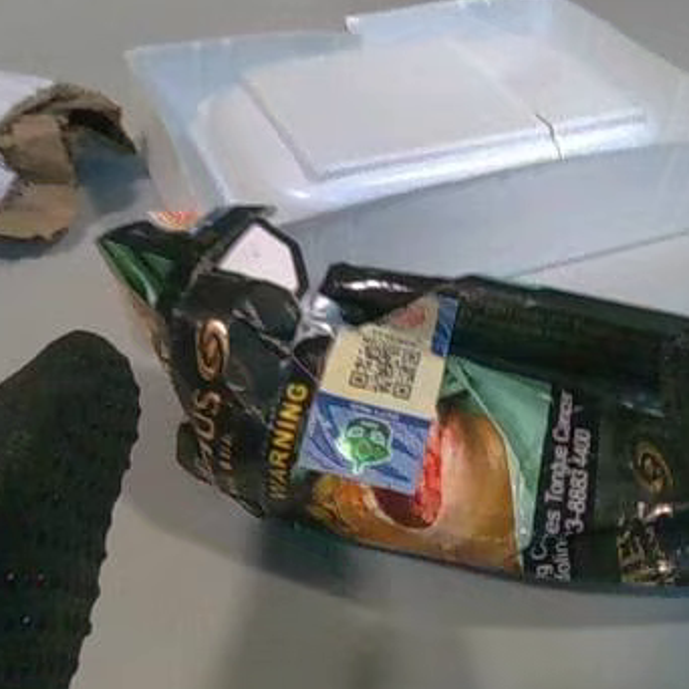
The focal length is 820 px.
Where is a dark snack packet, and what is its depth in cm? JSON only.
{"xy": [458, 420], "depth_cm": 13.4}
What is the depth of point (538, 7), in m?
0.28
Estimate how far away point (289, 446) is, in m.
0.14
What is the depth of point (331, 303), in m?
0.15
